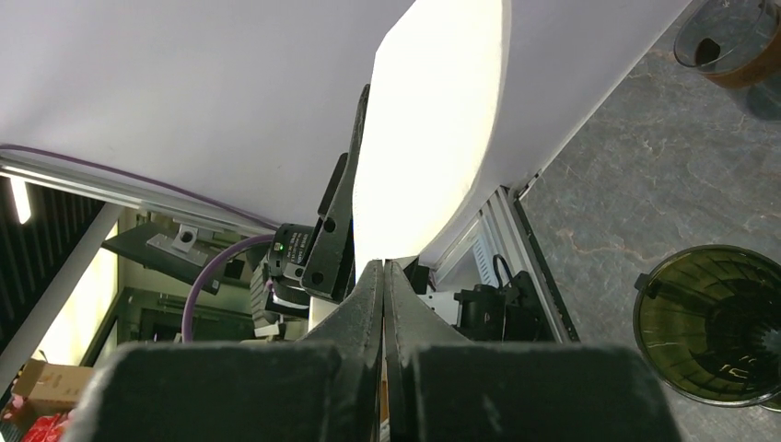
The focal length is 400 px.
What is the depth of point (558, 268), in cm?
62.8
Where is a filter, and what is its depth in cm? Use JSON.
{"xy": [708, 294], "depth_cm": 30.2}
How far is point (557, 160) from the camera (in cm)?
69.8
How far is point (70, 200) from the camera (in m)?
3.763
